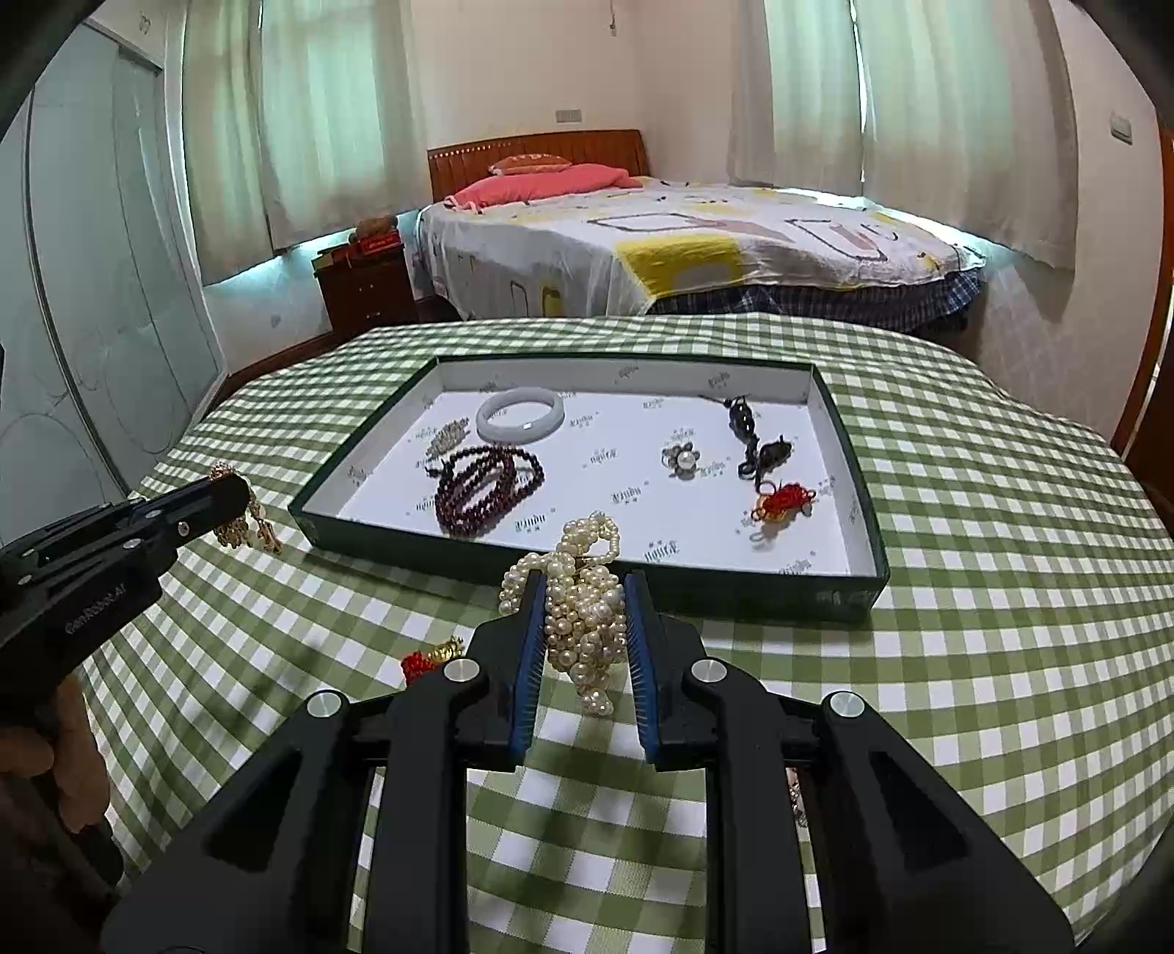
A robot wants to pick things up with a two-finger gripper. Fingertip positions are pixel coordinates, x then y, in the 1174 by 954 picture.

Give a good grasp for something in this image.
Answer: [[780, 484], [795, 534]]

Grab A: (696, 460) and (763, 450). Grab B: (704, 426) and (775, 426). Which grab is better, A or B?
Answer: B

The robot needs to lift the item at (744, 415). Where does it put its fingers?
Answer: [[715, 441], [779, 434]]

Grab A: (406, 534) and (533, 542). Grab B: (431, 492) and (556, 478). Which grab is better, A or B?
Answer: B

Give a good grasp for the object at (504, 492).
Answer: [[431, 487], [548, 492]]

